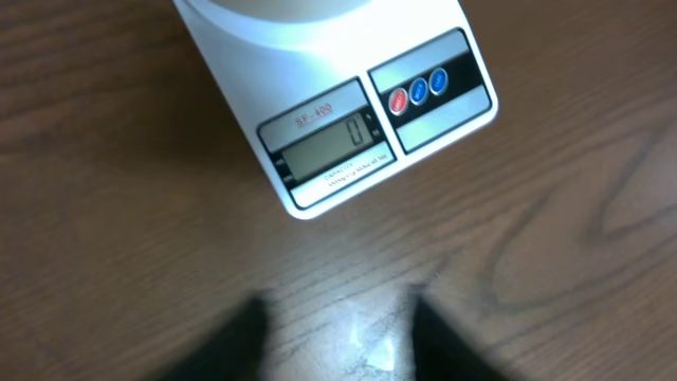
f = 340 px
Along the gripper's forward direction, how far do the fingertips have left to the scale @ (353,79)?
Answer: 14.0 centimetres
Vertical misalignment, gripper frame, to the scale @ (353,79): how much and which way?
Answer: 4.2 centimetres up
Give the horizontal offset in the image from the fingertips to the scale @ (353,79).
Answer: 0.8 centimetres right
